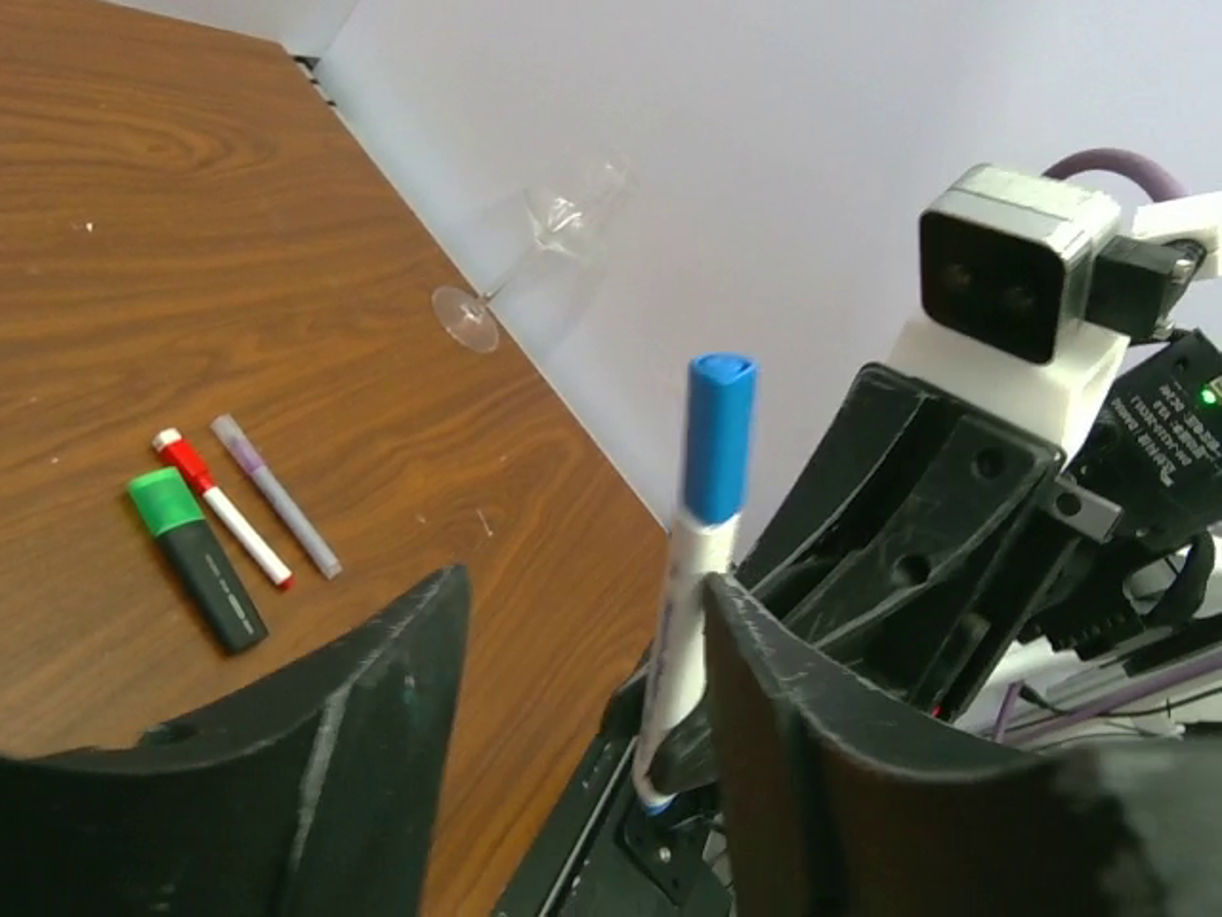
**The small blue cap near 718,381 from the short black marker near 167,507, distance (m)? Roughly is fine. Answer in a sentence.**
The 3D distance between the small blue cap near 718,381 and the short black marker near 167,507 comes to 0.37 m.

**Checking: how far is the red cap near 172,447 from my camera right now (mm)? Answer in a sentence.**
Relative to the camera, the red cap near 172,447 sits at a depth of 414 mm.

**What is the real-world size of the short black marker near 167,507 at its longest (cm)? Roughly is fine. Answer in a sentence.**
Physically, the short black marker near 167,507 is about 11 cm in length.

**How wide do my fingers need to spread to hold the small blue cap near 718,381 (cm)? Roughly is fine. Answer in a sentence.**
To grasp the small blue cap near 718,381, the gripper must open about 1 cm.

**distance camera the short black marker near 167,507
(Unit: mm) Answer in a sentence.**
The distance between the lens and the short black marker near 167,507 is 390 mm.

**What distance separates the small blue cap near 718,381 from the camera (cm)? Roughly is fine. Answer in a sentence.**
Measured from the camera, the small blue cap near 718,381 is 13 cm away.

